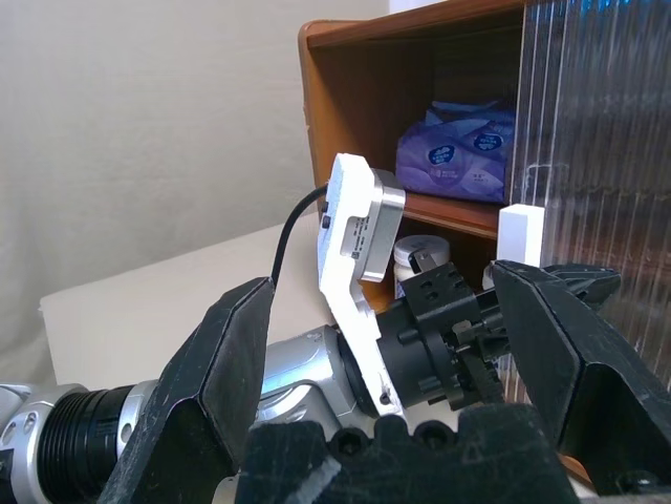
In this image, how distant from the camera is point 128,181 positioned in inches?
29.67

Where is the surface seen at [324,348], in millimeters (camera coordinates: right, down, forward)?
(-2, 42, 184)

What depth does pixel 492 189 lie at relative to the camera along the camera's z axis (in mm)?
347

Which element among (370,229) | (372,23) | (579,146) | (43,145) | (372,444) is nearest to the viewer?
(372,444)

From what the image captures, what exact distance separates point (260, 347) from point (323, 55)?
359 mm

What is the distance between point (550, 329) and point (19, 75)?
80.8 centimetres

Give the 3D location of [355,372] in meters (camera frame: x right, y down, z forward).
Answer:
(0.012, 0.054, 0.185)

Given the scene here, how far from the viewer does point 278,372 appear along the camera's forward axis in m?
0.185

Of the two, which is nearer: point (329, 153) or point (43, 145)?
point (329, 153)

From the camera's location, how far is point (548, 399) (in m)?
0.077

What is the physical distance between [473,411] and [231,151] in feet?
2.762

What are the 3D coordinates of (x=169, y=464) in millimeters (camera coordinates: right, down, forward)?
(-25, 33, 63)

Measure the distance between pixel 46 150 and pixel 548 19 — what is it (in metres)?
0.745

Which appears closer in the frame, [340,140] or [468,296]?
[468,296]

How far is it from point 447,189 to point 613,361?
335 millimetres

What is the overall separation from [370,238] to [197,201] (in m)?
0.729

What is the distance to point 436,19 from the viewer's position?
11.36 inches

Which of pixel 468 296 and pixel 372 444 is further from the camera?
pixel 468 296

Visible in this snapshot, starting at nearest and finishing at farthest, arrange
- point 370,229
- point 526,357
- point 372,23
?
point 526,357
point 370,229
point 372,23

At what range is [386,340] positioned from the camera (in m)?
0.182

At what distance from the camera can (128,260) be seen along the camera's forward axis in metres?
0.789

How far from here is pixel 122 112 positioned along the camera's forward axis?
28.25 inches

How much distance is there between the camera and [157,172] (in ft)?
2.546
